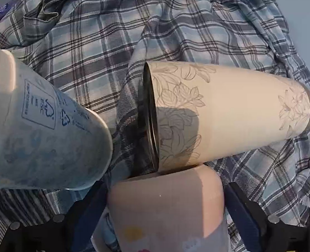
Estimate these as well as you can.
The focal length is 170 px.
Prompt: Compute the depth of the pink mug at x=170, y=233 in camera coordinates. I need it in centimeters. No need to be exact.
Response: 8 centimeters.

Prompt: How far does the camera sit from the point at x=256, y=53 (centimeters)? No need to be exact.
Response: 20 centimeters.

Prompt: Give me the depth of the point at x=193, y=16. I need it in centimeters. No need to be exact.
Response: 20 centimeters.

Prompt: Of the two, the point at x=60, y=191 and the tumbler at x=225, y=116, which one is farther back?
Response: The point at x=60, y=191.

Prompt: Estimate, in the real 3D scene, the distance from the pink mug at x=170, y=233 to the tumbler at x=225, y=116. I need it in centimeters. No need to be exact.
Response: 8 centimeters.

Prompt: Say the depth of the point at x=36, y=95. I need it in centimeters. No need to be exact.
Response: 6 centimeters.

Prompt: Depth estimate for the point at x=223, y=104, please. I need it in centimeters. No need to be exact.
Response: 10 centimeters.

Prompt: how far away is the point at x=214, y=178 from the point at x=60, y=191
I need it in centimeters. No need to be exact.
Response: 15 centimeters.

